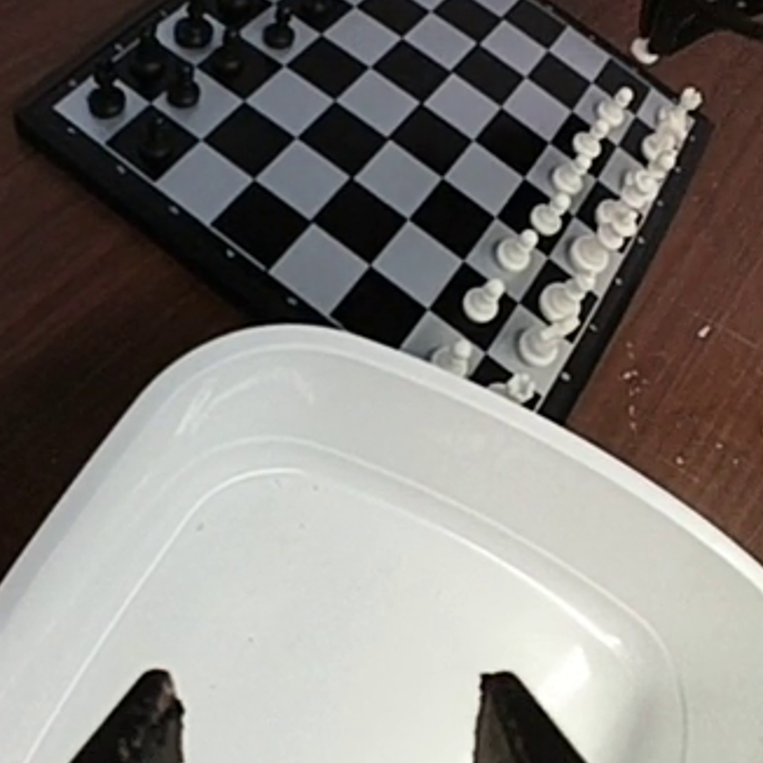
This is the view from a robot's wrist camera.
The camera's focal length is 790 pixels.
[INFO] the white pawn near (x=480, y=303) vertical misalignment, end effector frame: down: 5 centimeters
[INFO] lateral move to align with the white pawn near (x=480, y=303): right: 6 centimeters
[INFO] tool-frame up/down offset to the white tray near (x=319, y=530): down: 12 centimeters
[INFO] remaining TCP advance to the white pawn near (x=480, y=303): 24 centimeters
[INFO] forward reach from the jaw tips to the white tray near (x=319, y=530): 17 centimeters
